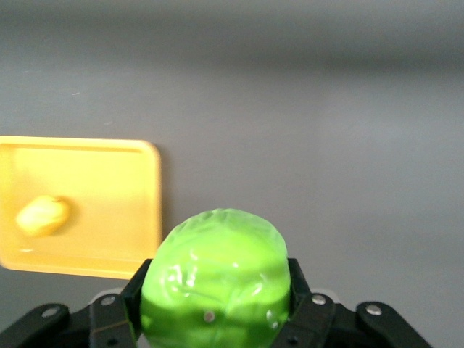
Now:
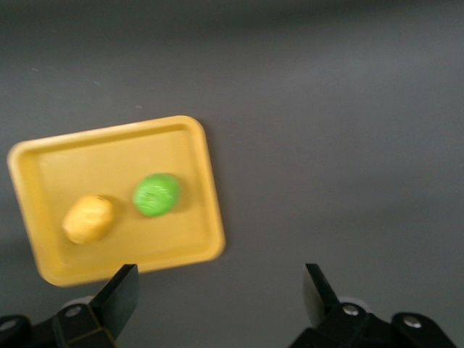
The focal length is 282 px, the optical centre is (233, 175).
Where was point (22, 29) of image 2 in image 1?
[19, 35]
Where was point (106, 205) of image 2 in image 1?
[59, 207]
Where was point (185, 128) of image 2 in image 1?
[142, 153]
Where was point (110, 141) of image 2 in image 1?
[76, 149]
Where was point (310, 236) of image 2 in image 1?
hidden
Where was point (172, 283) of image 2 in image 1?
[109, 289]
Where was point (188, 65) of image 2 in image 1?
[158, 94]
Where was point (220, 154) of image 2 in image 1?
[173, 182]
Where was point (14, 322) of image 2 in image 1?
on the gripper
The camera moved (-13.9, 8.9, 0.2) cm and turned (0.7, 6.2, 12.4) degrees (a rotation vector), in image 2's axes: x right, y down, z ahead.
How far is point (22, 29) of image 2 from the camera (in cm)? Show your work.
Same point in image 1: (19, 35)
Lens distortion: small
Corrected for the turn = (19, 35) rotated by (-0.7, -6.2, -12.4) degrees = (-61, 83)
Parallax in x = -61 - 22 = -83 px
Pixels from centre = -61 - 233 = -294 px
Depth = (focal length × move right - pixels from centre × move ahead) / parallax = (282 × (-13.9) - (-294) × 0.2) / (-83) = (-3919.8 - (-58.8)) / (-83) = -3861 / (-83) = 46.5 cm
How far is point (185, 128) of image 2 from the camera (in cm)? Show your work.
Same point in image 1: (142, 153)
Lens distortion: small
Corrected for the turn = (142, 153) rotated by (-0.7, -6.2, -12.4) degrees = (105, 180)
Parallax in x = 105 - 185 = -80 px
Pixels from centre = 105 - 233 = -128 px
Depth = (focal length × move right - pixels from centre × move ahead) / parallax = (282 × (-13.9) - (-128) × 0.2) / (-80) = (-3919.8 - (-25.6)) / (-80) = -3894.2 / (-80) = 48.7 cm
